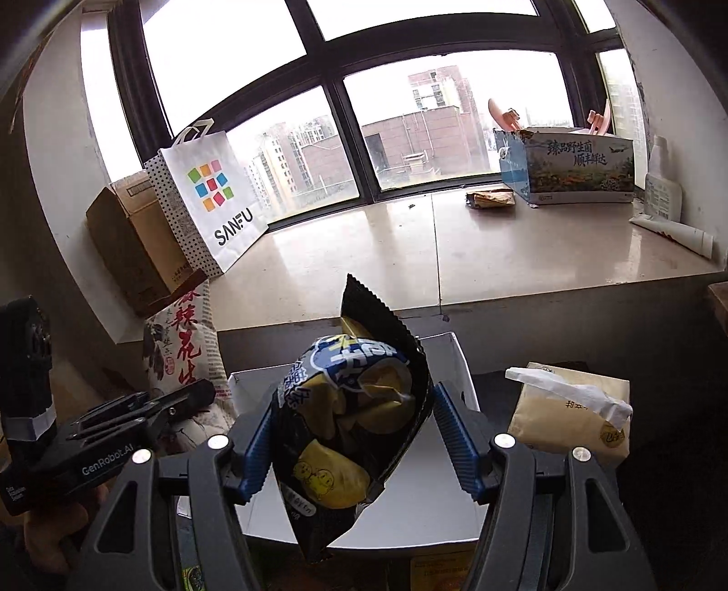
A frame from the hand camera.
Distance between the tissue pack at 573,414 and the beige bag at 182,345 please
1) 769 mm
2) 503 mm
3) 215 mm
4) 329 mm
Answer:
4
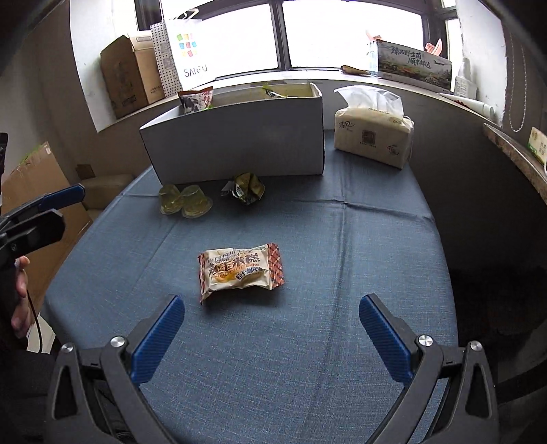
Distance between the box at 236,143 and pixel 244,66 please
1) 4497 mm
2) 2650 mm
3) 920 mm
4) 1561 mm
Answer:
3
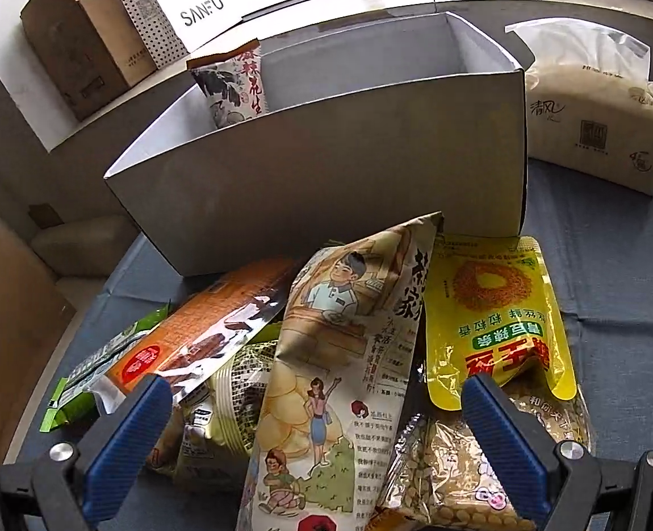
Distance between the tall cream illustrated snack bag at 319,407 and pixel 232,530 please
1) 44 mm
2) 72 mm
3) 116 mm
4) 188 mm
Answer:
3
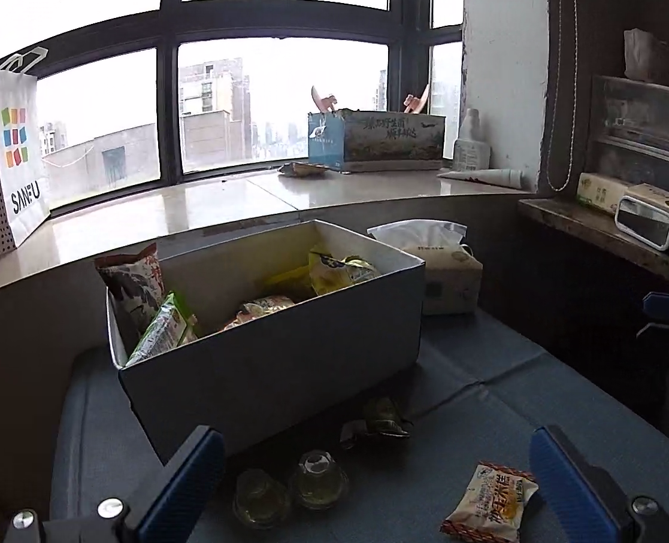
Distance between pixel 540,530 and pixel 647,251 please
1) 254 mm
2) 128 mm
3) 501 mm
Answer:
3
